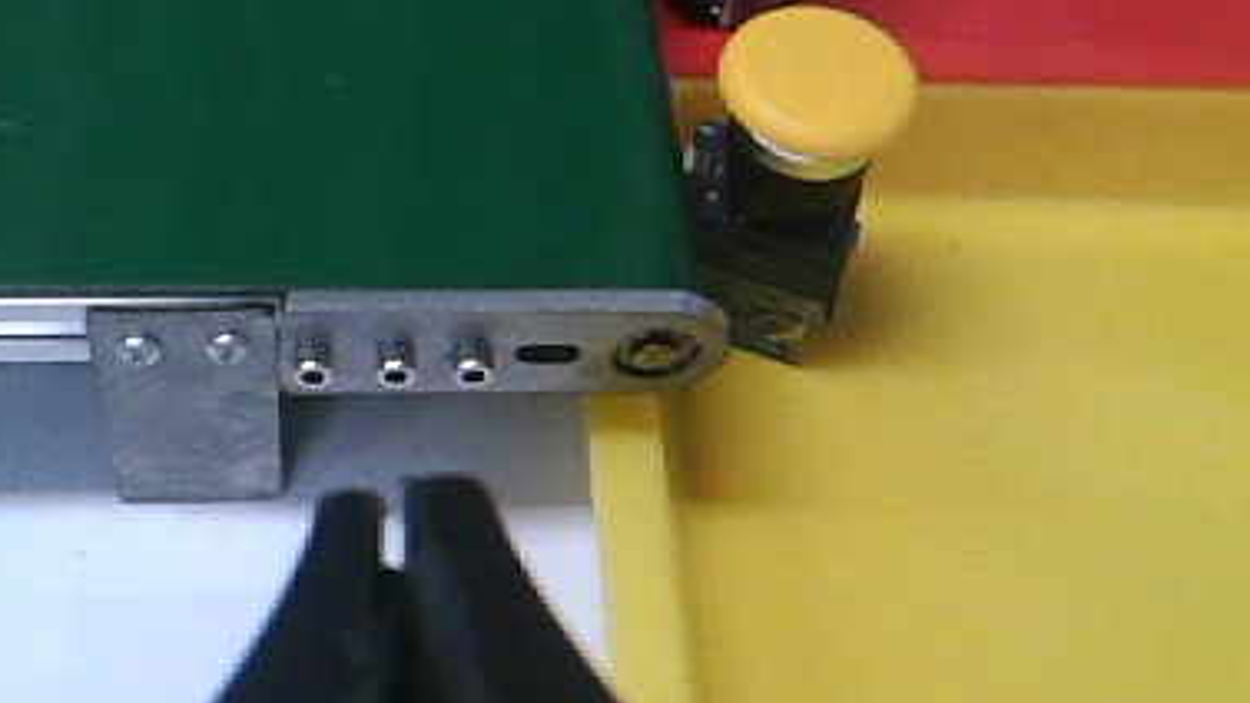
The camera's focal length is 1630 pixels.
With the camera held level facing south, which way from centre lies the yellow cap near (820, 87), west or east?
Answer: West.
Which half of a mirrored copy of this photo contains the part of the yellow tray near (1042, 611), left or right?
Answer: Left.
